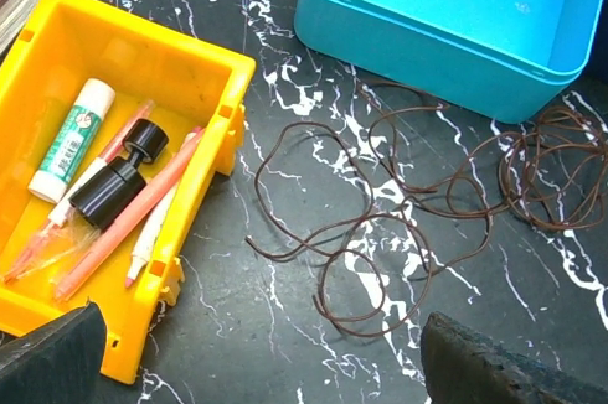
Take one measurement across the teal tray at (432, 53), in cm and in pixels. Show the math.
Actual size ≈ 18.6 cm
Edges: (298, 39), (593, 39)
Apparent size = 593 - 298 = 295 px
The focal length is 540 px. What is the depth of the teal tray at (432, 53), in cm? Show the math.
Depth = focal length × actual size / apparent size = 540 × 18.6 / 295 = 34.0 cm
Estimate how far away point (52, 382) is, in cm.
11.4
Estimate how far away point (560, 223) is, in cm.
36.1
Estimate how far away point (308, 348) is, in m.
0.328
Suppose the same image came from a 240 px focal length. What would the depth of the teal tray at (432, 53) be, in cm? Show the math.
Depth = focal length × actual size / apparent size = 240 × 18.6 / 295 = 15.1 cm
